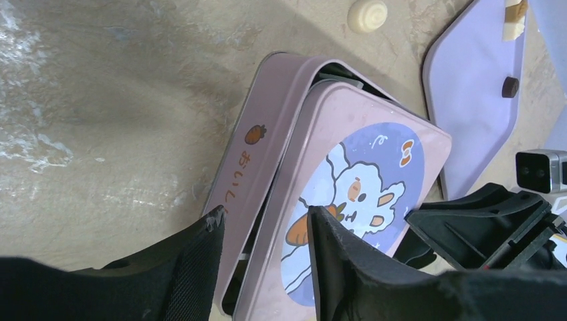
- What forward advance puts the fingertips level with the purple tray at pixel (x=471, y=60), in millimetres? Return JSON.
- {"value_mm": 265}
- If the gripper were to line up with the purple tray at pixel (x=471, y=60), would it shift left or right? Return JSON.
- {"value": "right"}
